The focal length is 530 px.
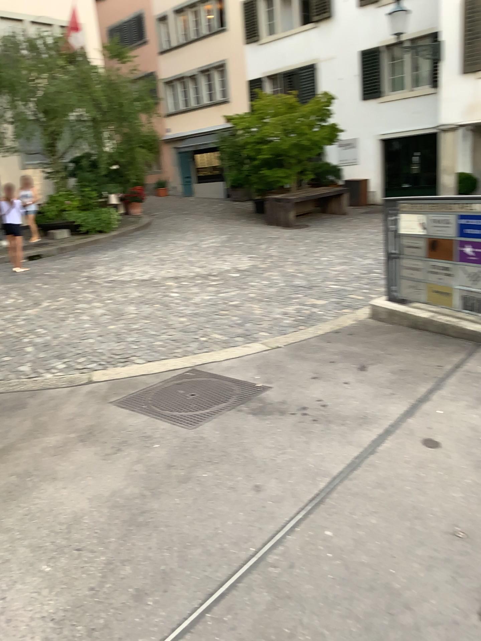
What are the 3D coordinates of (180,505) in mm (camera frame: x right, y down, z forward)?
(-276, 847, 2410)

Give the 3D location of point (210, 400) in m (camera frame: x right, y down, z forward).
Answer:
(-0.21, 0.56, 3.67)

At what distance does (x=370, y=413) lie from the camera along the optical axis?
3203 millimetres

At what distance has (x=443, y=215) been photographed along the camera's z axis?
14.7ft

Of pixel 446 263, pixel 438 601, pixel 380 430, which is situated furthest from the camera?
pixel 446 263

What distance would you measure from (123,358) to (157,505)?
2492 mm

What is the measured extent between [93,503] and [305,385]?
5.81ft

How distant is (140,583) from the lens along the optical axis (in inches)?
76.9

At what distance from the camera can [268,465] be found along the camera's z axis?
2.70 meters

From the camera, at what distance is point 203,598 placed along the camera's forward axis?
73.3 inches

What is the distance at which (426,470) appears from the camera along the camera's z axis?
2.52m

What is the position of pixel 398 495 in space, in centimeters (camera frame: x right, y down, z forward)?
(69, 78, 235)

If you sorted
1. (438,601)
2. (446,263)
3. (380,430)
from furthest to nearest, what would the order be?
1. (446,263)
2. (380,430)
3. (438,601)

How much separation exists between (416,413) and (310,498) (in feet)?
3.48

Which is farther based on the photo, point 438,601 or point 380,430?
point 380,430

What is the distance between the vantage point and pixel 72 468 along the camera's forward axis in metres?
2.84

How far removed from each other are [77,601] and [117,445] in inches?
47.4

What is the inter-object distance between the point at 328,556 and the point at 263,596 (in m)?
0.31

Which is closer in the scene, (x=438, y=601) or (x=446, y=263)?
(x=438, y=601)

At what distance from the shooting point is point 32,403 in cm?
383

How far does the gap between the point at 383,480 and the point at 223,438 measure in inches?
38.1

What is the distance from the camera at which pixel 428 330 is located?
4727 mm
